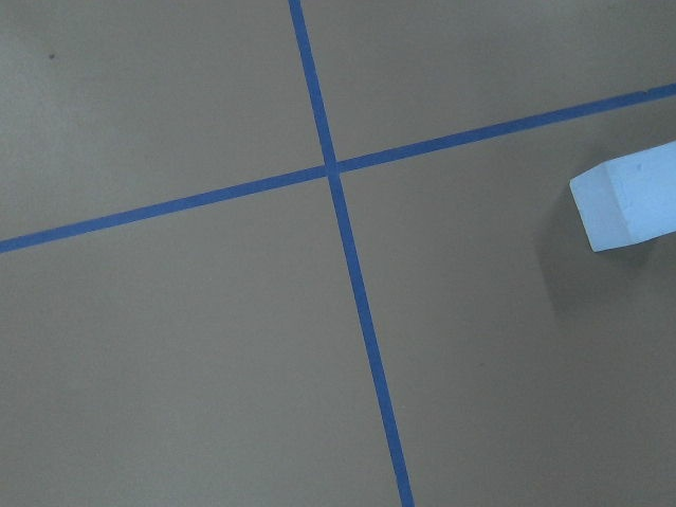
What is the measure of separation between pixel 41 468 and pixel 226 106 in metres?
0.342

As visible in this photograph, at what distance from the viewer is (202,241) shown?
414 mm

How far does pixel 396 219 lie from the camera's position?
0.409 m

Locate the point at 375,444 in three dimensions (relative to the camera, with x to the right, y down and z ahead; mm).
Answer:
(30, 155, 399)

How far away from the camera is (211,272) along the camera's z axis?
41.2 cm

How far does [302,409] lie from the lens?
403 millimetres

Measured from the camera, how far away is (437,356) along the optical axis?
1.317ft

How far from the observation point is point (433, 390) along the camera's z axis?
15.75 inches

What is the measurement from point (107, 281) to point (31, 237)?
77 mm

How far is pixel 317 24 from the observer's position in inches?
16.56

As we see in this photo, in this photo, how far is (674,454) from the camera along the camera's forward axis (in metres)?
0.390

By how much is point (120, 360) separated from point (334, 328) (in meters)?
0.182

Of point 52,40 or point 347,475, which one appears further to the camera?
point 52,40

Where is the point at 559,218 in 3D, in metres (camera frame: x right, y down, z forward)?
(0.182, -0.029, 0.405)

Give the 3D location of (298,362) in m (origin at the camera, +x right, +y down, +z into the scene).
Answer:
(-0.032, 0.090, 0.405)

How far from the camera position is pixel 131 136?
16.59 inches

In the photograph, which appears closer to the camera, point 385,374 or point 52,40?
point 385,374

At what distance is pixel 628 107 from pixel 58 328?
513 millimetres

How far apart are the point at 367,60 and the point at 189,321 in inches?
10.47

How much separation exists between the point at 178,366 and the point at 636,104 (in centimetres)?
44.0
